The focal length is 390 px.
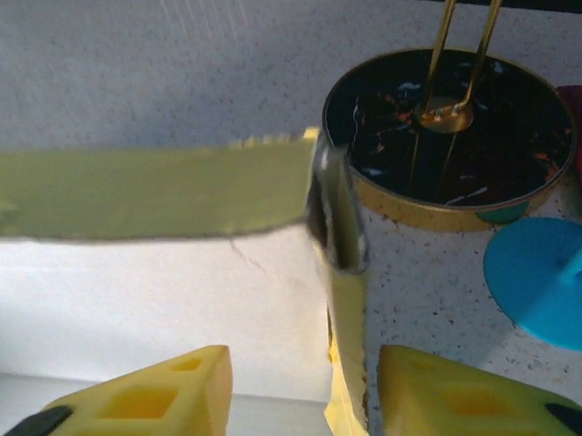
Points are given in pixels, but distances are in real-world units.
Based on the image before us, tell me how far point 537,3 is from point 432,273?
0.970ft

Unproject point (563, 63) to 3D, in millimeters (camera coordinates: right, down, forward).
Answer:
(211, -120, 295)

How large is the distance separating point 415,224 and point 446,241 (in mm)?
19

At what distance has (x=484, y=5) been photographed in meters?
0.353

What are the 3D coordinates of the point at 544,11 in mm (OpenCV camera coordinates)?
(224, -183, 338)

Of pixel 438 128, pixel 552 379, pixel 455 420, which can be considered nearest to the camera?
pixel 455 420

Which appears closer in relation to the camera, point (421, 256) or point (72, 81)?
point (421, 256)

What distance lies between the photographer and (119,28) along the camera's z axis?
396 millimetres

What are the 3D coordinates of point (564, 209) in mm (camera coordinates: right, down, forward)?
(157, -5, 219)

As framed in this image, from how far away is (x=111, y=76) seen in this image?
1.136 feet

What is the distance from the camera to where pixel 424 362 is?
0.079m

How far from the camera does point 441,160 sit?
22.4cm

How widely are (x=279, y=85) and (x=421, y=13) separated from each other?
0.525 feet

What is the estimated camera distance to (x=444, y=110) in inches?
9.60

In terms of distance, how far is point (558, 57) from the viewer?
0.985ft

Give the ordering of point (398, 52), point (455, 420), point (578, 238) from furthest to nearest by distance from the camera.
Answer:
point (398, 52)
point (578, 238)
point (455, 420)

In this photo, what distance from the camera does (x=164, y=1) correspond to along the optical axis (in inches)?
16.61

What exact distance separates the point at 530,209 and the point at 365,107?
0.117 m

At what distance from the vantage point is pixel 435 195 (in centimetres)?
21.0

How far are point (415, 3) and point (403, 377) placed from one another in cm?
38.9

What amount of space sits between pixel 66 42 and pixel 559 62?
1.467 ft

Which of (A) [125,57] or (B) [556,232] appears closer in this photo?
(B) [556,232]

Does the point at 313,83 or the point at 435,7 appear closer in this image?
the point at 313,83
